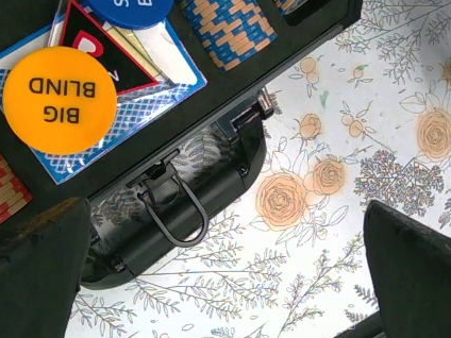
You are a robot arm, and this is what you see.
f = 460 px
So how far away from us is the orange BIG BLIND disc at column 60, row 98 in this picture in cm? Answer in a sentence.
The orange BIG BLIND disc at column 60, row 98 lies at roughly 20.3cm from the camera.
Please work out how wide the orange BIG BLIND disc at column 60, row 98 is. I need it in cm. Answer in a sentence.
To fit around the orange BIG BLIND disc at column 60, row 98, the fingers should spread 4.8cm.
